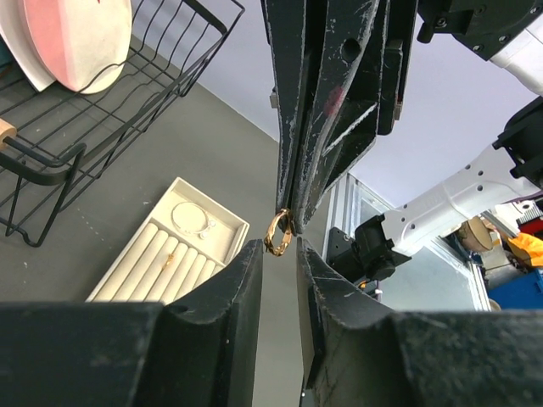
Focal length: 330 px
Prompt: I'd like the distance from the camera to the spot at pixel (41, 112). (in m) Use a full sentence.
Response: The camera is separated from the spot at pixel (41, 112) by 0.436 m.

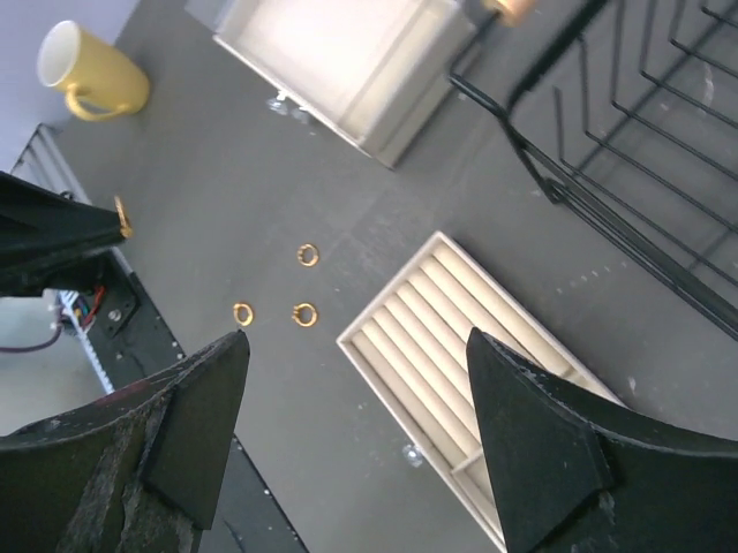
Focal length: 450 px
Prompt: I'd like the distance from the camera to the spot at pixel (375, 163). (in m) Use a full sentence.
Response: The camera is separated from the spot at pixel (375, 163) by 0.436 m.

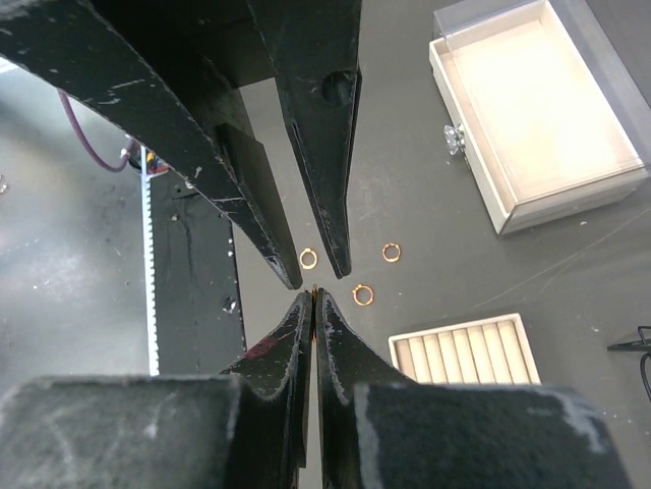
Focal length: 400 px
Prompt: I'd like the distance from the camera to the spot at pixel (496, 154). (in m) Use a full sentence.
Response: The camera is separated from the spot at pixel (496, 154) by 0.412 m.

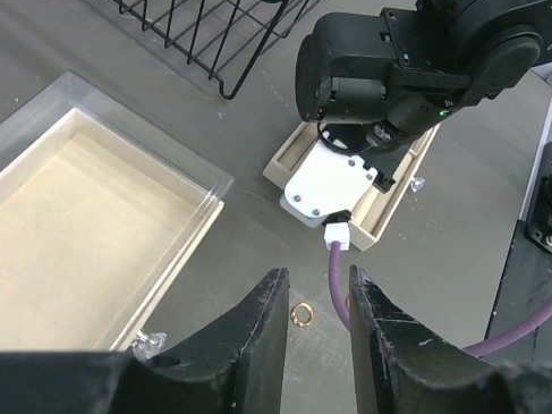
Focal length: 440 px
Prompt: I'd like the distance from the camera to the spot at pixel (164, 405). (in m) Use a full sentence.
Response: The camera is separated from the spot at pixel (164, 405) by 0.045 m.

